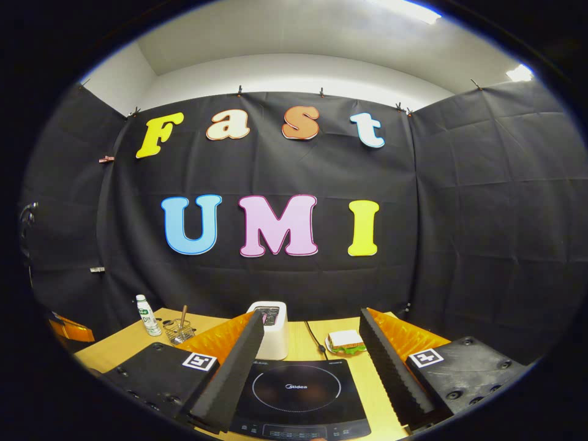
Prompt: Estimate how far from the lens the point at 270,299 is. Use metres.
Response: Roughly 0.925 m.

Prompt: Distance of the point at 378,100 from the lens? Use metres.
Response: Around 1.086 m.

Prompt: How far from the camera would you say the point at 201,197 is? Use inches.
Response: Somewhere near 36.3 in.

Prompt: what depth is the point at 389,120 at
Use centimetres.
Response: That's 105.8 cm.

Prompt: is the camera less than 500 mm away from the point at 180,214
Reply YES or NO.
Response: NO

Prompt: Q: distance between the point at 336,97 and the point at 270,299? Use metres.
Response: I'd say 1.420 m.

